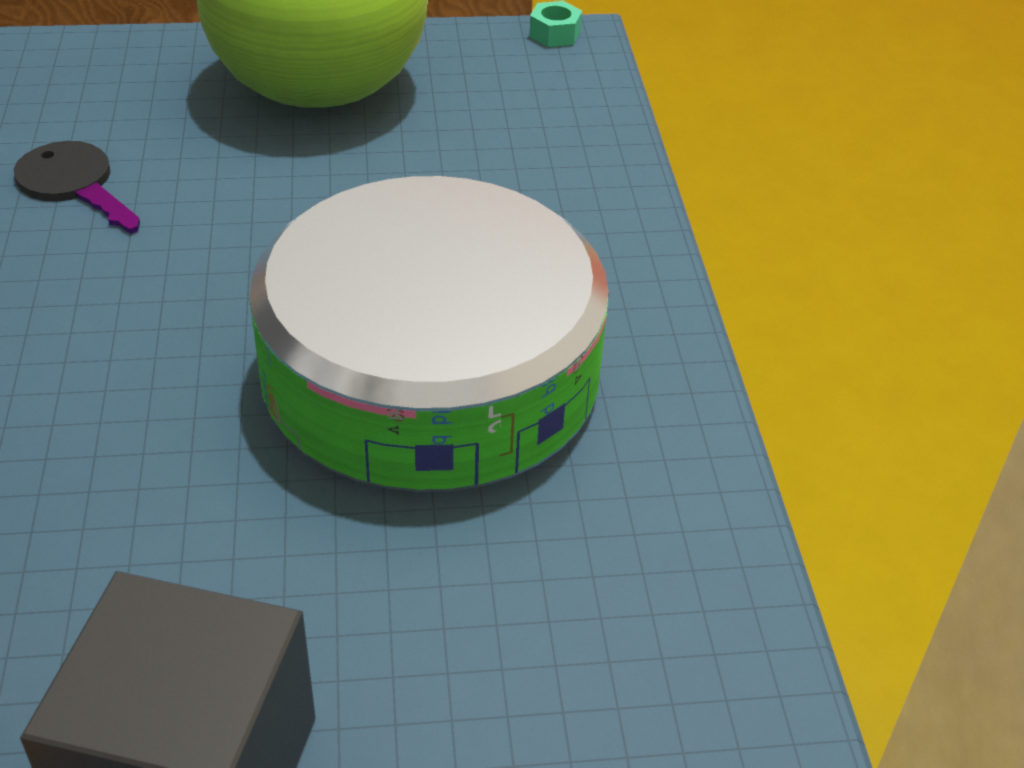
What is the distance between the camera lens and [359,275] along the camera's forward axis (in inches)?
12.40

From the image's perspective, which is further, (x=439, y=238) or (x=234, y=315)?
(x=234, y=315)

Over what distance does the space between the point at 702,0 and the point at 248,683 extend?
2.058 meters

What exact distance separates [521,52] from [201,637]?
0.280 metres

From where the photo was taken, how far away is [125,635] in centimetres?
23.8

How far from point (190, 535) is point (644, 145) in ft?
0.650

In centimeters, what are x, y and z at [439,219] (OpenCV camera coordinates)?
(-1.8, -4.1, 33.2)

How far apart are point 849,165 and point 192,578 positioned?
5.418 ft

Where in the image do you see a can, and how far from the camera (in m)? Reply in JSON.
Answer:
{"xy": [429, 332], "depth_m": 0.301}

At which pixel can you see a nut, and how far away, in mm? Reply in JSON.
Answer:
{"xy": [555, 24], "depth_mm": 458}

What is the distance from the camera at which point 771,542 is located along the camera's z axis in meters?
0.306

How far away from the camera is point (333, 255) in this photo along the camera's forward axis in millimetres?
320

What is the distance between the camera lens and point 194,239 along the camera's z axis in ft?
1.245

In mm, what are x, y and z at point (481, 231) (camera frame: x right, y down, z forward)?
(-7, -37, 329)

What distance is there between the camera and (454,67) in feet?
1.483

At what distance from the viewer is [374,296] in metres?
0.310

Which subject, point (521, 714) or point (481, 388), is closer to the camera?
point (521, 714)

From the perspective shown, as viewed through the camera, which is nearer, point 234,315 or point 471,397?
point 471,397

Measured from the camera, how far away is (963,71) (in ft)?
6.604
